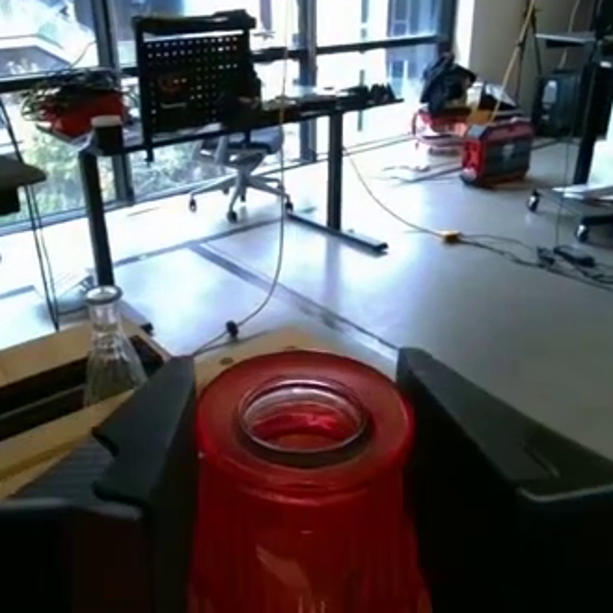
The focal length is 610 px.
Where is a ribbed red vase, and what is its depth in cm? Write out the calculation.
Pixel: (304, 420)
Edge pixels: (200, 481), (403, 481)
Apparent size = 403 - 200 = 203 px
True size ≈ 2.8 cm
Distance = focal length * true size / apparent size = 610 * 2.8 / 203 = 8.4 cm
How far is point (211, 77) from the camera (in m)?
2.27
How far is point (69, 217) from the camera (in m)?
3.64
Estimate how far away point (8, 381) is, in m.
0.63
